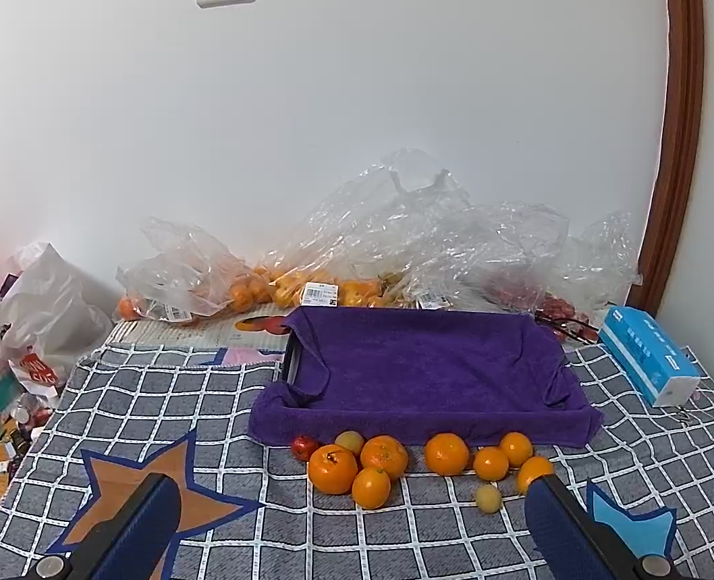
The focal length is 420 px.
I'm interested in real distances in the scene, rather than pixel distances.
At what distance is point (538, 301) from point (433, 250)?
17.1 centimetres

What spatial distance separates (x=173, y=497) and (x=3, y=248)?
2.807ft

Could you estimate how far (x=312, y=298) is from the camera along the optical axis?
593 millimetres

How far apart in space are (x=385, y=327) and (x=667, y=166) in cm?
62.8

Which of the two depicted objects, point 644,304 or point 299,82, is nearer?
point 299,82

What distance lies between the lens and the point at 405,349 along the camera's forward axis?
520 mm

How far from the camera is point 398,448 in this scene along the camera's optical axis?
34.0cm

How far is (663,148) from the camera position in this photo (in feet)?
1.976

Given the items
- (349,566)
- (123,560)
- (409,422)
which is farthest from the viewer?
(409,422)

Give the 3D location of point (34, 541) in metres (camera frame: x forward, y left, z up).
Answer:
(0.227, 0.285, -0.202)

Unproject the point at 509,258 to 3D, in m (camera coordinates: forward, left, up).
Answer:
(0.536, -0.204, 0.047)

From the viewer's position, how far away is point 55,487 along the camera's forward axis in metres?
0.281

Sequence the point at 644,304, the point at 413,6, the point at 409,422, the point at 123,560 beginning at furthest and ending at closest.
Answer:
the point at 644,304 > the point at 413,6 > the point at 409,422 > the point at 123,560

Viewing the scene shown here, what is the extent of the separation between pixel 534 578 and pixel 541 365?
283 millimetres

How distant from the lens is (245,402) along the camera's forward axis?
41.4cm

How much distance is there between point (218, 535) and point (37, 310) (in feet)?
1.569

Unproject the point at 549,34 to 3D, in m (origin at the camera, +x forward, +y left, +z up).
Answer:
(0.532, -0.306, 0.431)

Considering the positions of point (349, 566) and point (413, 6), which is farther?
point (413, 6)

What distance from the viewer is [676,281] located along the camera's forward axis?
0.639 m

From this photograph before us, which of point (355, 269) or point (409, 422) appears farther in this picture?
point (355, 269)

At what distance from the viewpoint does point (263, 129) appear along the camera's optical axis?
1.939 ft

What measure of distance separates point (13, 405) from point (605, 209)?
1175 millimetres

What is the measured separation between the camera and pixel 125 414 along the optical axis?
0.393 meters
